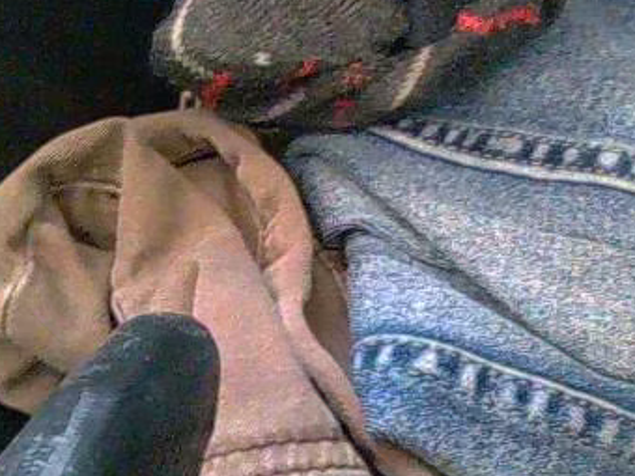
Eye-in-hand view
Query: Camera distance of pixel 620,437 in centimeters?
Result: 13.9
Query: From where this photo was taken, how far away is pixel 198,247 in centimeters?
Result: 16.3
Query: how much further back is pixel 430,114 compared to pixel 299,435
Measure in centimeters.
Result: 4.4
